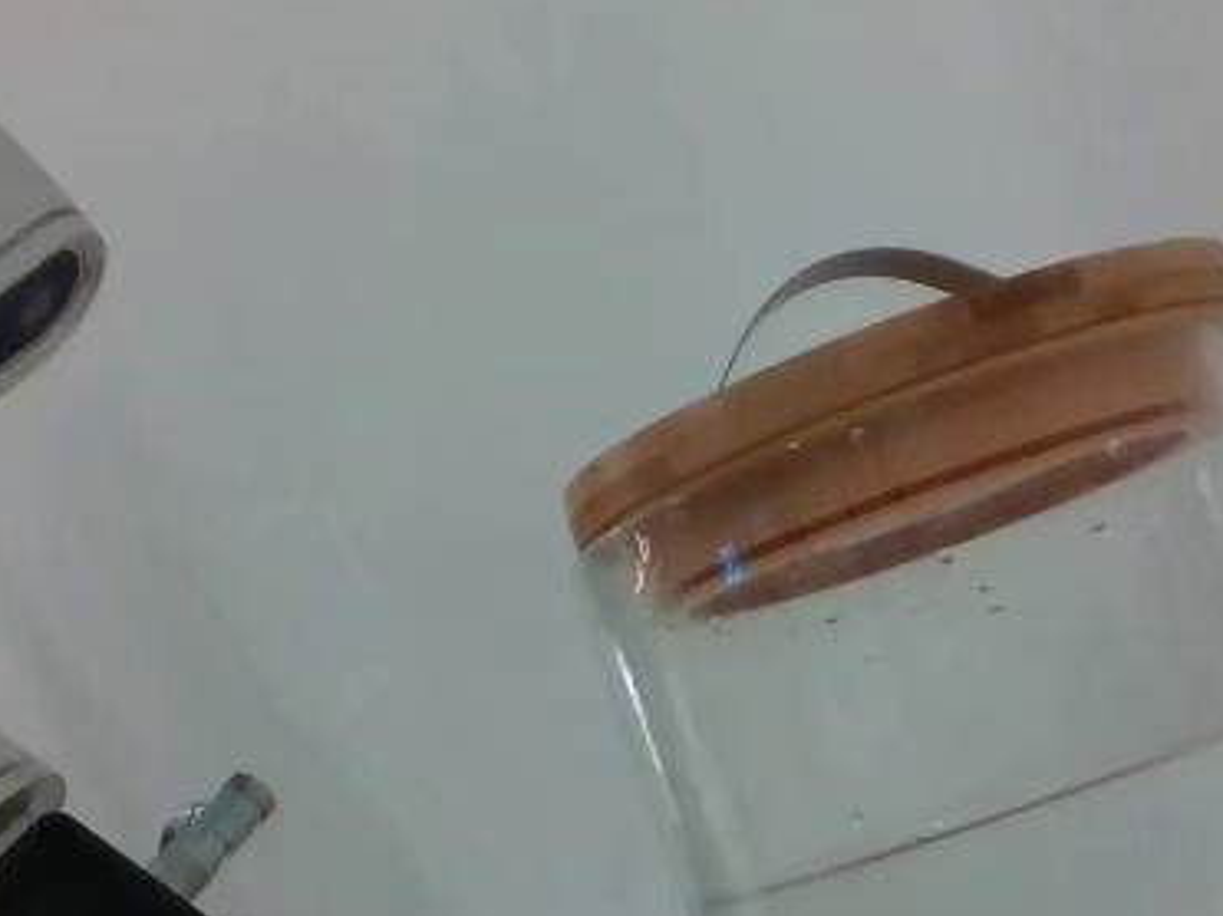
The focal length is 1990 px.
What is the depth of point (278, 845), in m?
0.944
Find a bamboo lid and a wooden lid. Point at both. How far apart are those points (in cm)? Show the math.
Bamboo lid: at (1013, 393), depth ≈ 36.2 cm
Wooden lid: at (977, 334), depth ≈ 36.0 cm
Offset in the image plane ≈ 1.3 cm
Depth offset = 36.2 - 36.0 = 0.2 cm
Total distance = sqrt(offset in the image plane^2 + depth offset^2) = sqrt(1.3^2 + 0.2^2) = 1.3 cm
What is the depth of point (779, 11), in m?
0.647
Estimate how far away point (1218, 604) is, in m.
0.381
